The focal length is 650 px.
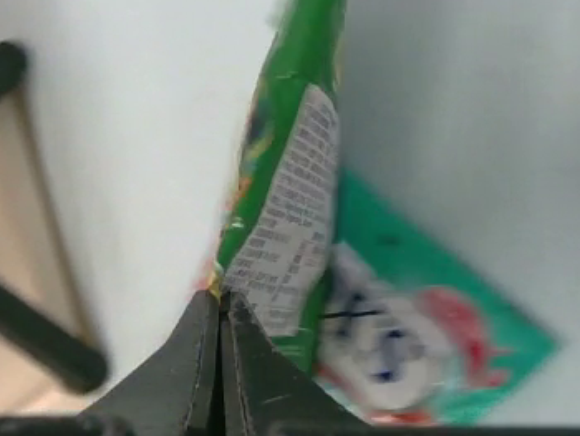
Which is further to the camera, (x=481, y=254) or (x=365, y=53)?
(x=365, y=53)

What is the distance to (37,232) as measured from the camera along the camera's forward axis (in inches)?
16.21

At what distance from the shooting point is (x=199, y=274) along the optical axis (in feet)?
1.084

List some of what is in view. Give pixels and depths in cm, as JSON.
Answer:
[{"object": "held green bag", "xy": [292, 158], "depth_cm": 16.0}]

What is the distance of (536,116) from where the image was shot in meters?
0.216

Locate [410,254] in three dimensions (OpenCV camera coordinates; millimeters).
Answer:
(42, 13, 237)

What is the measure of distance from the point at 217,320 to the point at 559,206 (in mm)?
137

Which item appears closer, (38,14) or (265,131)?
(265,131)

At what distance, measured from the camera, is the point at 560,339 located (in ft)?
0.693

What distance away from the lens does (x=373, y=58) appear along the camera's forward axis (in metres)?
0.256

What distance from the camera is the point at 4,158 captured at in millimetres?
425

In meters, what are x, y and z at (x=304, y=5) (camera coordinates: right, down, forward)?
(0.003, -0.055, 0.169)

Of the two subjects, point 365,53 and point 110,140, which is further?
point 110,140

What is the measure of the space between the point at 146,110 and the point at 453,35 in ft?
0.591

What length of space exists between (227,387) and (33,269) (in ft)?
1.183

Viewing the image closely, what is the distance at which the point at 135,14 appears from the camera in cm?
35.9

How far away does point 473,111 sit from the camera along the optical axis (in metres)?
0.230
